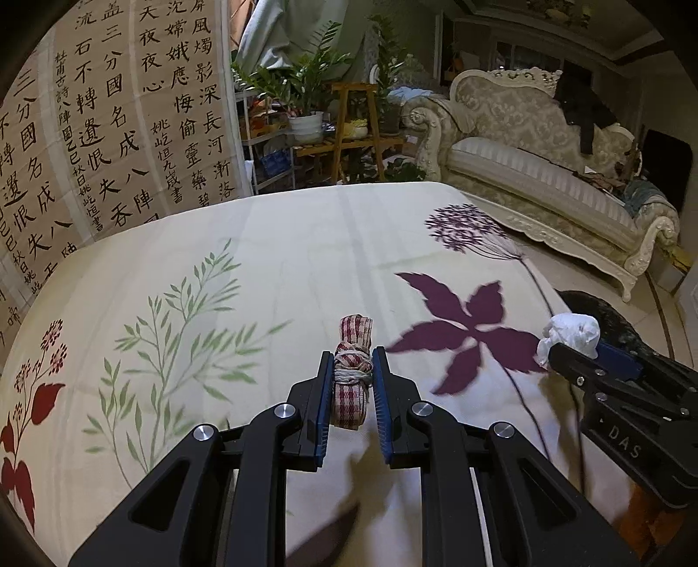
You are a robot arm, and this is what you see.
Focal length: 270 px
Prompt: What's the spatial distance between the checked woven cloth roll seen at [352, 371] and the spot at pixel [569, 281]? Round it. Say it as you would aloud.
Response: sixty-two inches

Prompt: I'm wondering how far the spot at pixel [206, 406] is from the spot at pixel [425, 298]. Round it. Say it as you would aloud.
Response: seven inches

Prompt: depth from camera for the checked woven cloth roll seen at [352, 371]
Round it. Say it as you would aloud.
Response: four inches

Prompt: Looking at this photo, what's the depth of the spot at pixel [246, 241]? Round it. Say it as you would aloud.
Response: eleven inches

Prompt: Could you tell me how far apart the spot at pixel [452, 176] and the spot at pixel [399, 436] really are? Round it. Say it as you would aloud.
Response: sixty-three inches

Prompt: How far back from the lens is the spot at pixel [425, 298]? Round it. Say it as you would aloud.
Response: eight inches

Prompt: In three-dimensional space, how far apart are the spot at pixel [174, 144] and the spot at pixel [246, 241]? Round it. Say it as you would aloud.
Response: twenty-eight inches

